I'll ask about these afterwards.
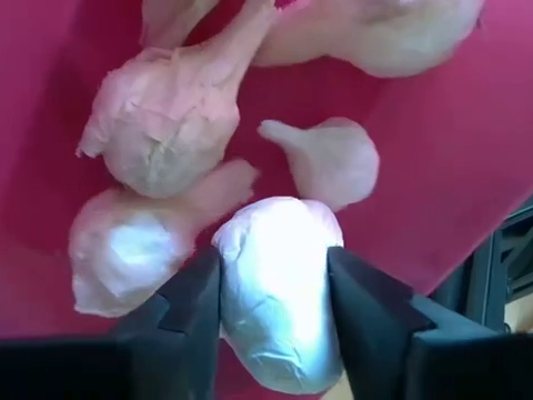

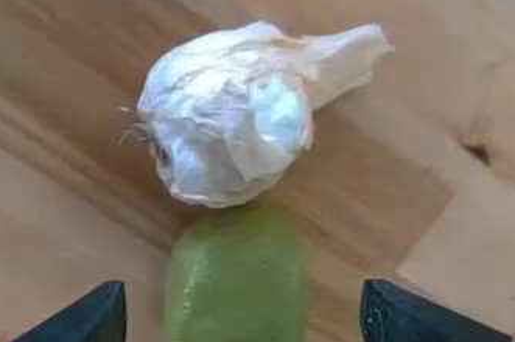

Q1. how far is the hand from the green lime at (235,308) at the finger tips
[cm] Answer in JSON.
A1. {"answer_cm": 2.1}

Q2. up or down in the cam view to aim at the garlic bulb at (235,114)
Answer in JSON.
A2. {"answer": "up"}

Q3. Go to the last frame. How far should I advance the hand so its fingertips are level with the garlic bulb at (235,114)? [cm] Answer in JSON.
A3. {"answer_cm": 1.5}

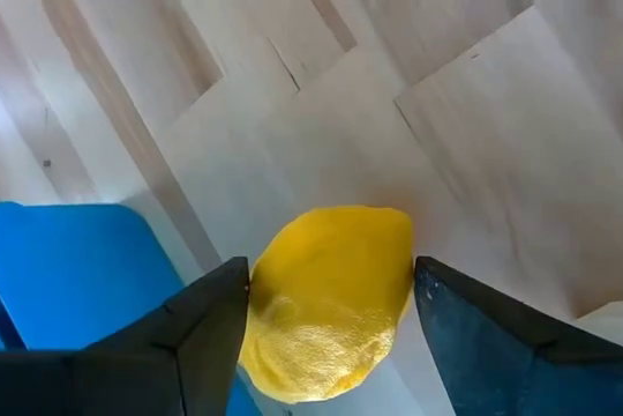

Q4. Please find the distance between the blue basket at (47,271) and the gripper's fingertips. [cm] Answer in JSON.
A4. {"answer_cm": 9.0}

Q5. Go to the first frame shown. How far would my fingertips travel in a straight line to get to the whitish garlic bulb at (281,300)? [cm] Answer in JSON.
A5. {"answer_cm": 2.5}

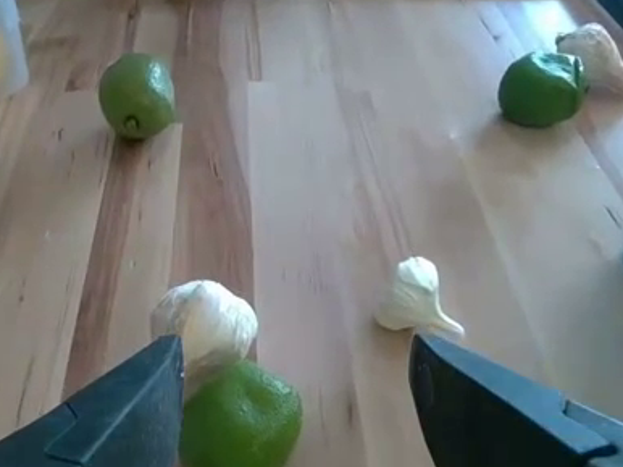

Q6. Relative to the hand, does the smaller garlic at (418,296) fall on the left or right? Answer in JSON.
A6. {"answer": "right"}

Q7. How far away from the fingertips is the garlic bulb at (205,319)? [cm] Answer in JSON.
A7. {"answer_cm": 10.8}

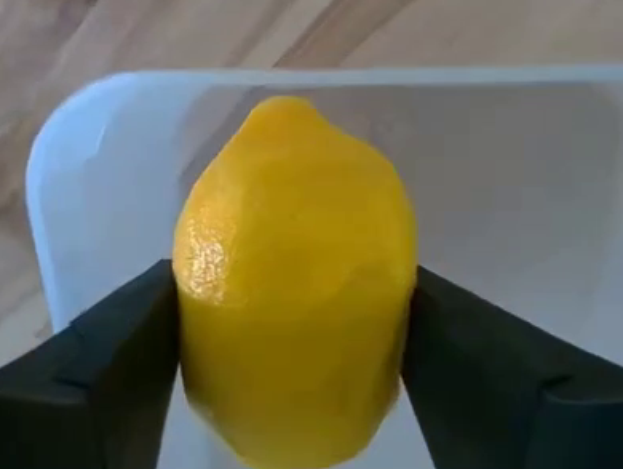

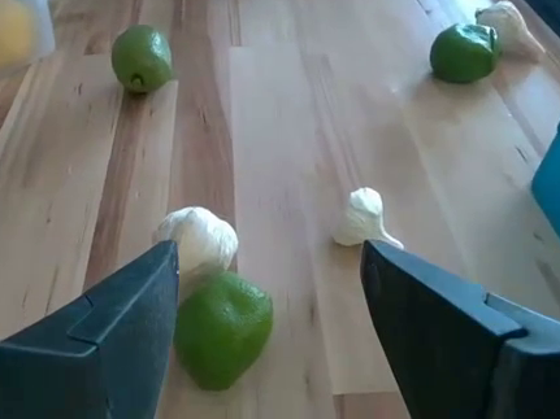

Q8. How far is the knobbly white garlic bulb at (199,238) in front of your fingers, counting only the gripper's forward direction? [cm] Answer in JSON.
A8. {"answer_cm": 9.5}

